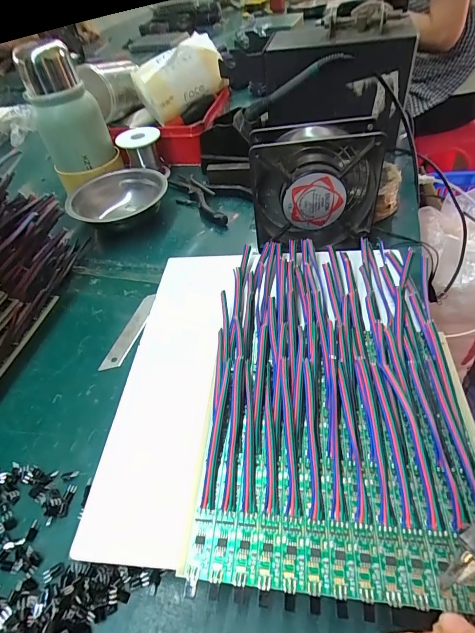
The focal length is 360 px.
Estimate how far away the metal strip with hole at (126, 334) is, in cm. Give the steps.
Endpoints: (155, 294), (105, 370)
Actual size ≈ 8.8 cm
Size in pixels = √((155 - 105)² + (370 - 294)²) = 91 px
Distance from the camera = focal length × actual size / size in pixels = 360 × 8.8 / 91 = 34.8 cm
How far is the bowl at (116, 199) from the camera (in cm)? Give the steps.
Endpoints: (70, 216), (165, 176)
Actual size ≈ 13.8 cm
Size in pixels = √((165 - 70)² + (216 - 176)²) = 103 px
Distance from the camera = focal length × actual size / size in pixels = 360 × 13.8 / 103 = 48.2 cm
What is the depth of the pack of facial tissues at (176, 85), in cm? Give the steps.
Endpoints: (141, 101), (220, 54)
Actual size ≈ 14.6 cm
Size in pixels = √((220 - 141)² + (101 - 54)²) = 92 px
Distance from the camera = focal length × actual size / size in pixels = 360 × 14.6 / 92 = 57.1 cm
